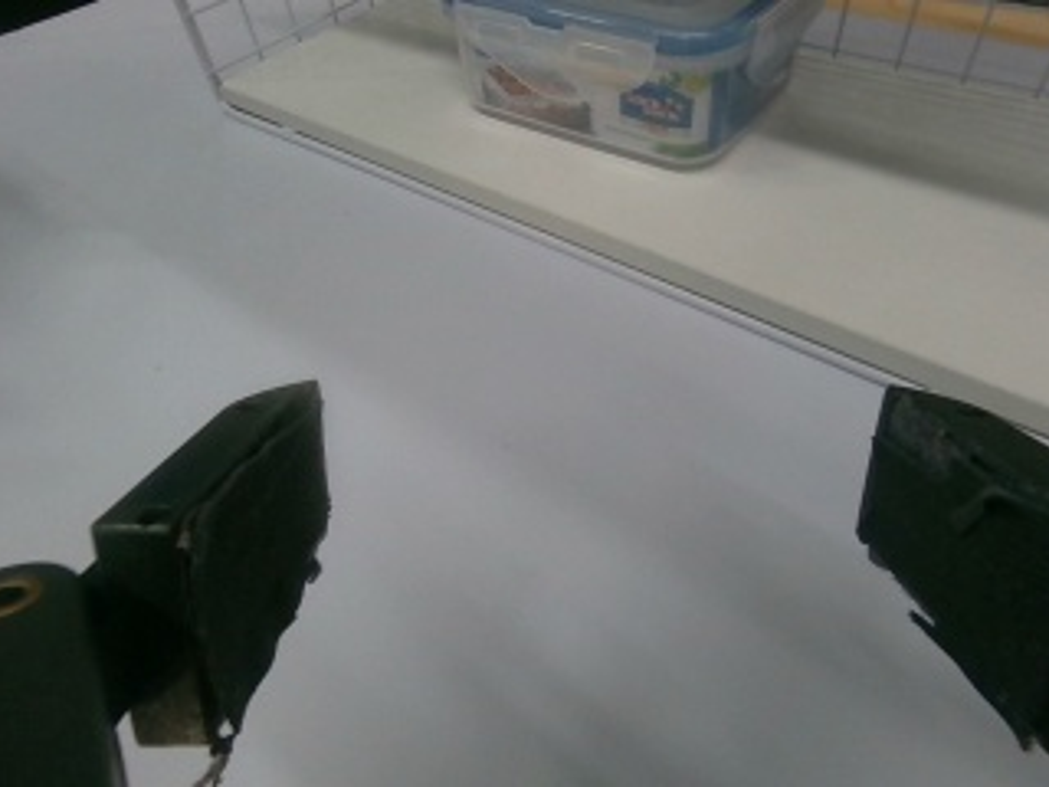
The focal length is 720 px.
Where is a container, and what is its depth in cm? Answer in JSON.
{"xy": [653, 90], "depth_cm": 23.4}
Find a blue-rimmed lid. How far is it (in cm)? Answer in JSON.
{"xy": [680, 40], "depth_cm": 21.4}
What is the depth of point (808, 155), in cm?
25.4
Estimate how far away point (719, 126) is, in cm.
24.0
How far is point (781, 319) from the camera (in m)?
0.208
